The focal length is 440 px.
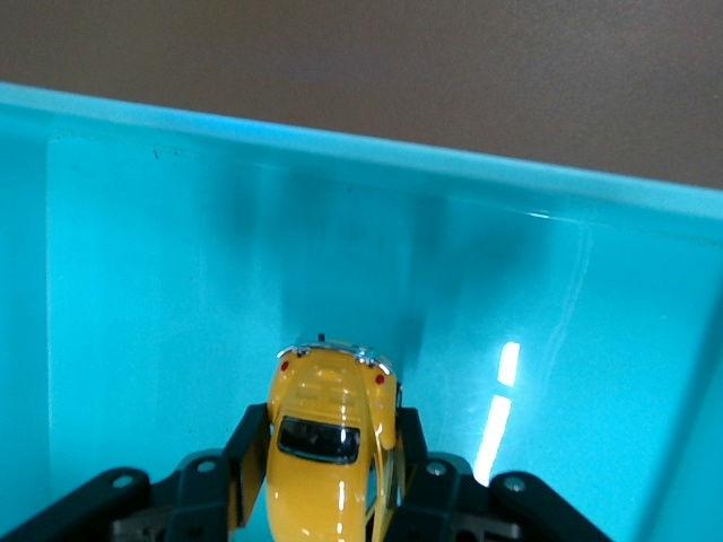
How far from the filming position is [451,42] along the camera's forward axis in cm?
16.1

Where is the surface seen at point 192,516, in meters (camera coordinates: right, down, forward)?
(-0.036, 0.051, 0.090)

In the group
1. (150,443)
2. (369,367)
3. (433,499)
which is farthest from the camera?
(150,443)

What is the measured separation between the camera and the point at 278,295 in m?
0.196

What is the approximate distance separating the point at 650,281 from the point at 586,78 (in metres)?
0.078

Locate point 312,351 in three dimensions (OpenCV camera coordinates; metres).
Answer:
(-0.018, 0.027, 0.148)

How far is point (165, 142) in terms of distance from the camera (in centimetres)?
18.7

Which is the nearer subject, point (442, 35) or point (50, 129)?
point (442, 35)

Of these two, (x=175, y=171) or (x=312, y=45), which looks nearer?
(x=312, y=45)

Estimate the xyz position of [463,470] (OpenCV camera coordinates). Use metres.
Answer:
(0.029, 0.058, 0.128)

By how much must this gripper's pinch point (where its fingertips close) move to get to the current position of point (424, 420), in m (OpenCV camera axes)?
(0.037, 0.006, 0.029)

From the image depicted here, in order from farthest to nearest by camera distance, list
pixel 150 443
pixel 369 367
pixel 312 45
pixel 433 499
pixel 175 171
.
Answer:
pixel 150 443 → pixel 175 171 → pixel 312 45 → pixel 369 367 → pixel 433 499

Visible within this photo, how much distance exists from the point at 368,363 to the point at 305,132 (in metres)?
0.097

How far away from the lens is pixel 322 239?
0.612 feet

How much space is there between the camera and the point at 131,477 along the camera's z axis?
11.0 centimetres

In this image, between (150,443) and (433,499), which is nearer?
(433,499)

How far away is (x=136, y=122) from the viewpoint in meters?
0.088

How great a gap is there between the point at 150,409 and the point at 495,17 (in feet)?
0.774

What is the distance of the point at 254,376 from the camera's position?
207mm

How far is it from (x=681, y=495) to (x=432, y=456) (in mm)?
115

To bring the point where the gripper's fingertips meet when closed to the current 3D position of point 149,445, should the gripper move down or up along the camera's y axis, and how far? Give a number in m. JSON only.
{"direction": "down", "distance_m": 0.031}

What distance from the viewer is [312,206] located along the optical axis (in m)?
0.184

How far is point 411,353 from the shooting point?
18.8 centimetres

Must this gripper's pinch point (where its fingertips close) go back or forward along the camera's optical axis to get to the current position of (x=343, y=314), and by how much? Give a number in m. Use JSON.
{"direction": "forward", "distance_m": 0.027}

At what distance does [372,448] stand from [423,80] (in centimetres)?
13.3

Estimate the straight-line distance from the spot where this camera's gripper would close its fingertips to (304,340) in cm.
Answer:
4.7

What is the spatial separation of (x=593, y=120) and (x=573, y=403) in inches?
4.36
